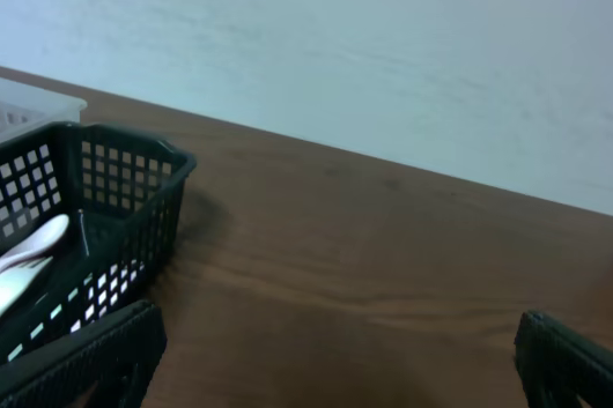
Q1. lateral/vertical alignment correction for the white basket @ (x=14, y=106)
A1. left by 0.302 m, then up by 0.005 m

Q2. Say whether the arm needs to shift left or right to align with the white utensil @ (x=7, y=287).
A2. left

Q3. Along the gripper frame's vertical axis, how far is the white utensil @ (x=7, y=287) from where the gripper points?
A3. down by 0.093 m

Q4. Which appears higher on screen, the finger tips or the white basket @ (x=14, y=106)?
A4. the white basket @ (x=14, y=106)

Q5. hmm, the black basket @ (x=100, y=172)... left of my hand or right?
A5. left

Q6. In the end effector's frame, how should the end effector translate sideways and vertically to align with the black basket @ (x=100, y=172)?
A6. left by 0.211 m, then down by 0.045 m

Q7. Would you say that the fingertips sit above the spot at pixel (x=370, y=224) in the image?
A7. no

